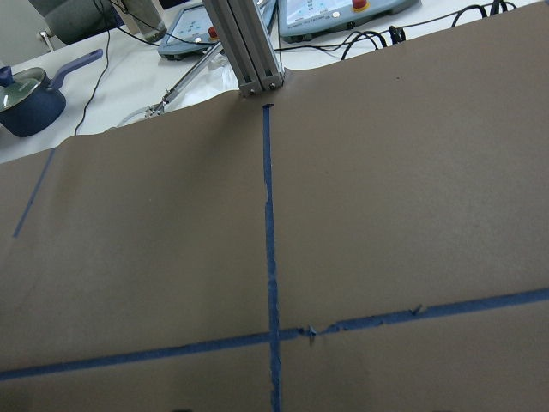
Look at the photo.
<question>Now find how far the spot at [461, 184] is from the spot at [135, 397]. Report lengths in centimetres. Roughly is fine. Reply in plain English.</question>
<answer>Measured in 3D, the distance from the spot at [135, 397] to the spot at [461, 184] is 38cm.</answer>
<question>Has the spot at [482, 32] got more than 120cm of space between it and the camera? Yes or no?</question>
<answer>No.</answer>
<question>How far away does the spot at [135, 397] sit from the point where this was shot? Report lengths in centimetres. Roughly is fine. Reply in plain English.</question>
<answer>The distance between the lens and the spot at [135, 397] is 38cm.</answer>
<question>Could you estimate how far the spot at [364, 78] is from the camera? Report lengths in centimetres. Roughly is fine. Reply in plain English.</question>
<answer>From where the picture was taken, the spot at [364, 78] is about 55cm away.</answer>
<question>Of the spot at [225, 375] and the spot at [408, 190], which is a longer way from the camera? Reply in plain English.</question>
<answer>For the spot at [225, 375] versus the spot at [408, 190], the deeper object is the spot at [408, 190].</answer>
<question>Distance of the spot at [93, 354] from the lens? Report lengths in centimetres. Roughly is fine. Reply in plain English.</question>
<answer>The depth of the spot at [93, 354] is 42cm.</answer>
